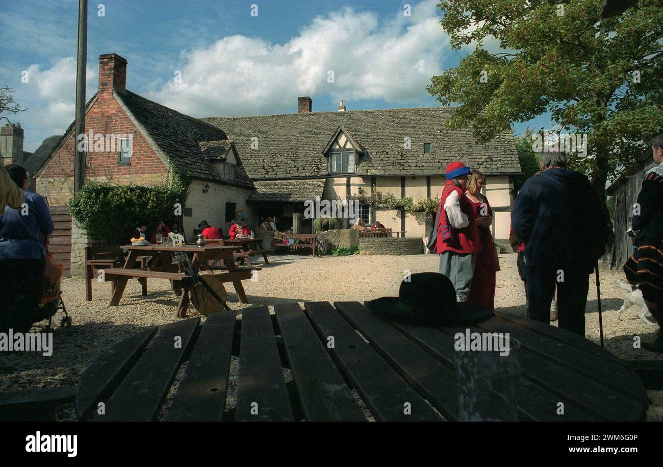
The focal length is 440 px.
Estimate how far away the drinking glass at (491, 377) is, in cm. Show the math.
Opposite edges: (508, 334), (508, 421)
Actual size ≈ 19.4 cm
Apparent size = 421 − 334 = 87 px
Depth = focal length × actual size / apparent size = 440 × 19.4 / 87 = 98.1 cm
